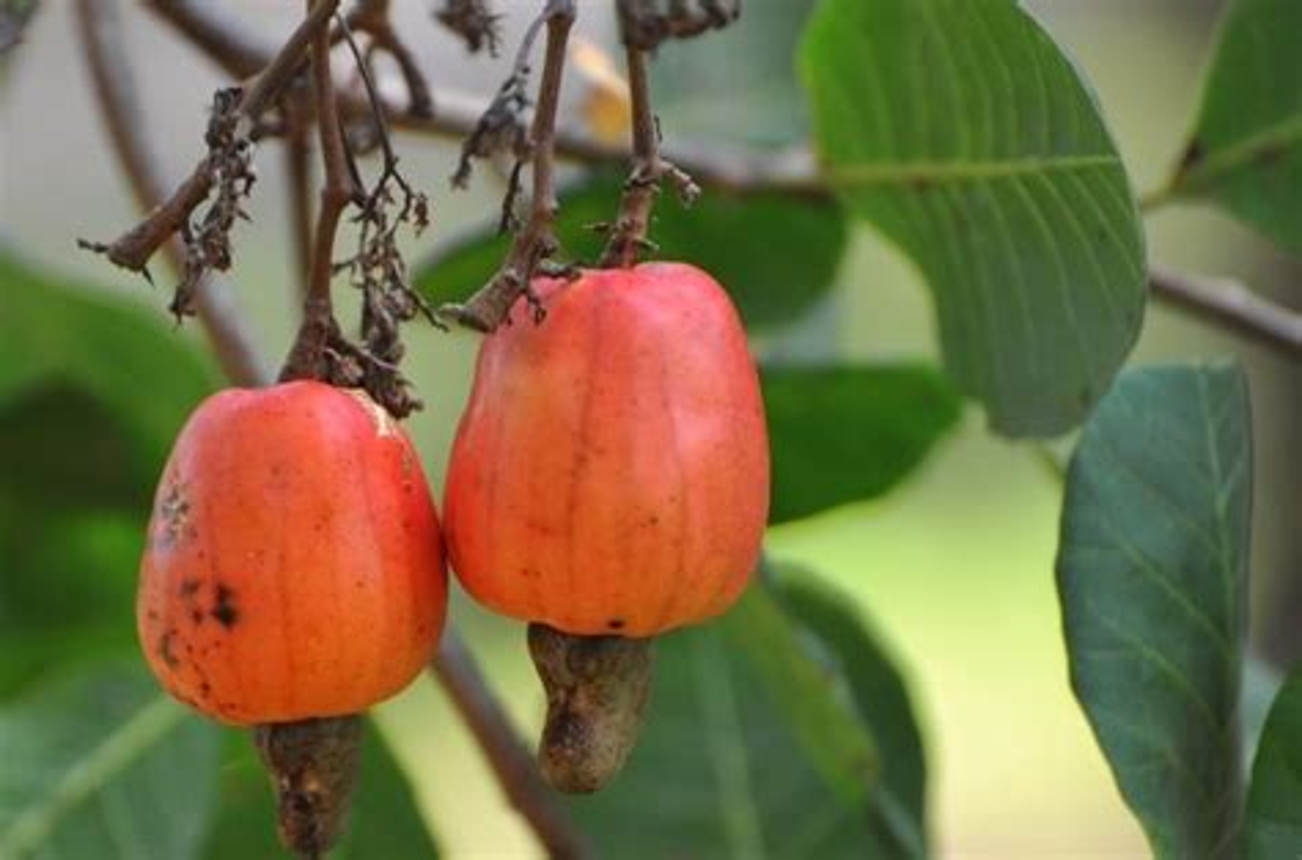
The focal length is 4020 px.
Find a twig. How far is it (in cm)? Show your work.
Position in the image: (385, 265)
Edges: (344, 23), (396, 416)
Apparent size = sqrt((396 - 344)^2 + (416 - 23)^2) = 396 px
Physical size: about 6.6 cm
Depth = focal length * physical size / apparent size = 4020 * 6.6 / 396 = 67.0 cm
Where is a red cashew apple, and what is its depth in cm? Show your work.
Position in the image: (611, 490)
Edges: (567, 787), (644, 265)
Apparent size = sqrt((644 - 567)^2 + (787 - 265)^2) = 528 px
Physical size: about 8.5 cm
Depth = focal length * physical size / apparent size = 4020 * 8.5 / 528 = 64.7 cm
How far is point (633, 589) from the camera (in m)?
0.644
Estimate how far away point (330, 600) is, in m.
0.644
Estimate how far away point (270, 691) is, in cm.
64.7
